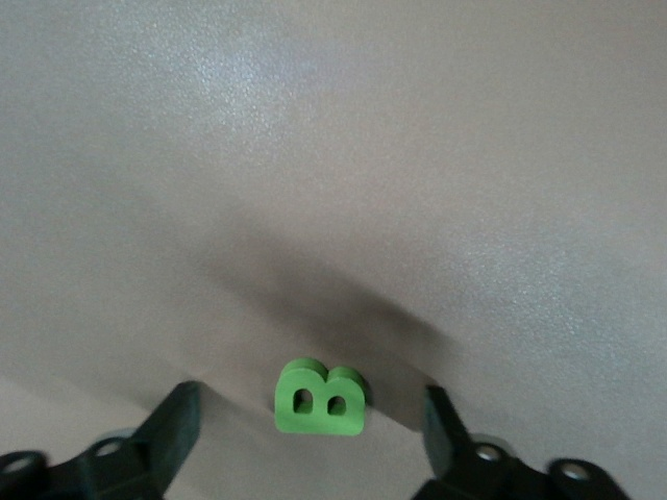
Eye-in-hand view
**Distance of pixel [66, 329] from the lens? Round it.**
About 6 inches.

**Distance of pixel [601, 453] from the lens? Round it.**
About 6 inches.

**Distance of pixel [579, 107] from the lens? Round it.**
About 5 inches.

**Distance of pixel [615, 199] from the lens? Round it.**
About 5 inches.

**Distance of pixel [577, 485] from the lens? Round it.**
About 4 inches.

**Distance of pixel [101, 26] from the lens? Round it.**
About 5 inches.

